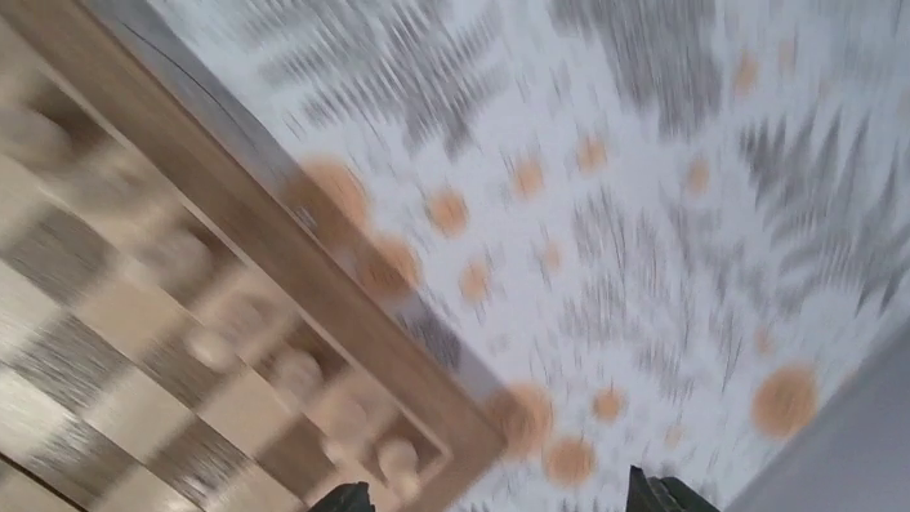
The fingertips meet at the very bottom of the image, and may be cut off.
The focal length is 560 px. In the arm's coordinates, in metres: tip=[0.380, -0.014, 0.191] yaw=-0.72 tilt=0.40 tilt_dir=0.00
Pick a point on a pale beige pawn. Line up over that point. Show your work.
Pale beige pawn: at (396, 454)
Where the gripper would land: (408, 328)
Gap right in the image ≈ -0.009 m
Gap up in the image ≈ -0.058 m
Image right, in the arm's axes = (cos(yaw), sin(yaw)) = (cos(-0.72), sin(-0.72)) = (0.752, -0.659)
Image up, in the arm's axes = (-sin(yaw), cos(yaw)) = (0.659, 0.752)
Move = gap right × image right + gap up × image up = -0.009 × (0.752, -0.659) + (-0.058) × (0.659, 0.752) = (-0.045, -0.038) m
New position = tip + move = (0.380, -0.014) + (-0.045, -0.038) = (0.335, -0.052) m
Length of the move = √((-0.045)² + (-0.038)²) = 0.059 m
Lined up before moving (within 0.02 m)? 0.059 ≥ 0.02, so no
